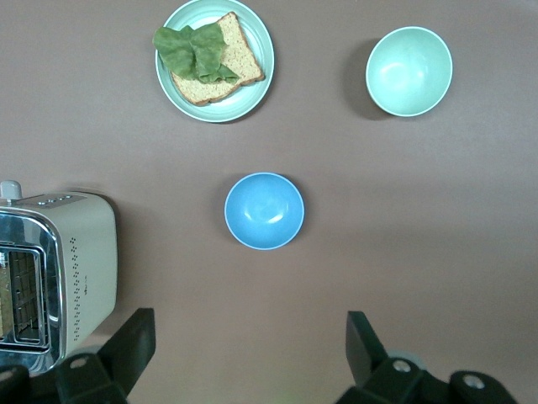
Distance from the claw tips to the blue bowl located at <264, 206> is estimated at 0.438 m.
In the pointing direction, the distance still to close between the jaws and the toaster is 0.287 m.
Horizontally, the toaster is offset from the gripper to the left.
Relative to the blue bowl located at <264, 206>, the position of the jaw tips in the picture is lower.
